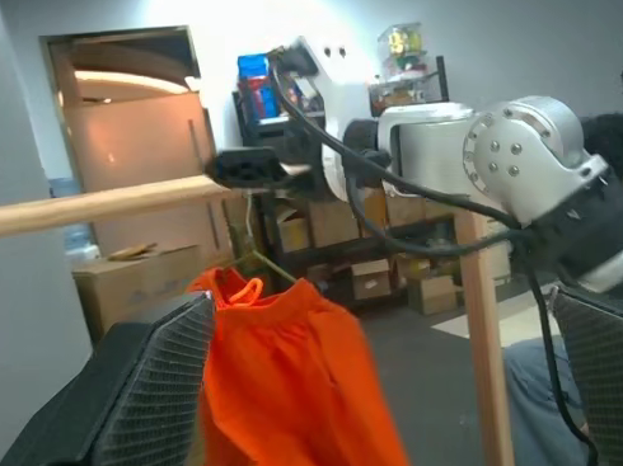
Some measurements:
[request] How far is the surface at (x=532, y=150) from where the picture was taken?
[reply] Around 9.9 in.
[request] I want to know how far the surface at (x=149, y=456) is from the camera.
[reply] It's roughly 2.8 in from the lens.
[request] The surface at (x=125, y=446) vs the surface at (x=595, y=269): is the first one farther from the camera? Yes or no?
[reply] no
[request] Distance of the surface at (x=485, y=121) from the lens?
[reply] Close to 10.6 in.
